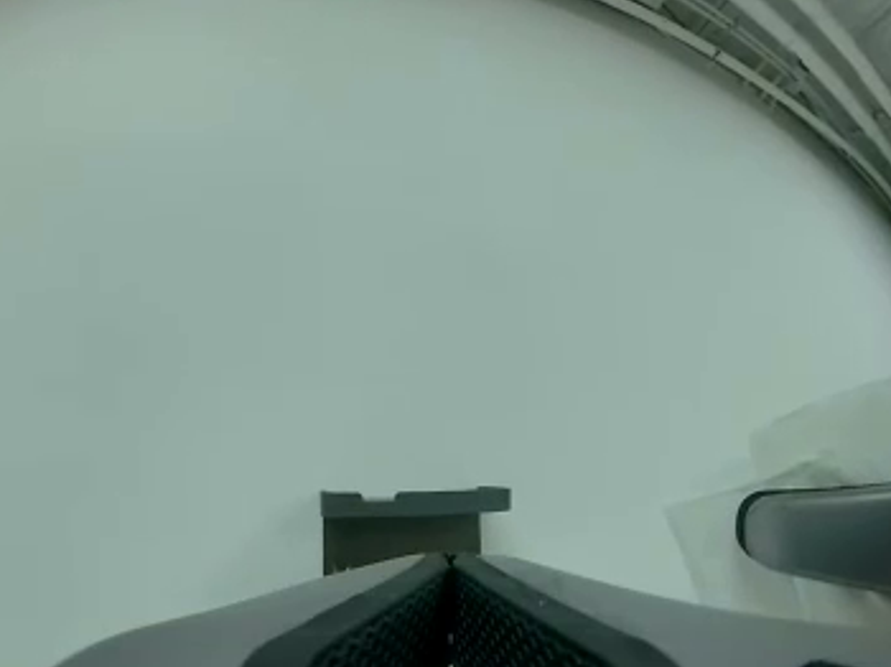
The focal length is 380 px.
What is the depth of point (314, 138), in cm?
52.3
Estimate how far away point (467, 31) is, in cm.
74.0
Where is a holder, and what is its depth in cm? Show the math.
Pixel: (413, 525)
Edges: (324, 533), (480, 528)
Size in pixels = √((480 - 324)² + (533 - 528)²) = 156 px
Real size ≈ 16.8 cm
Depth = focal length × real size / size in pixels = 380 × 16.8 / 156 = 40.9 cm
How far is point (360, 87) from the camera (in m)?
0.586
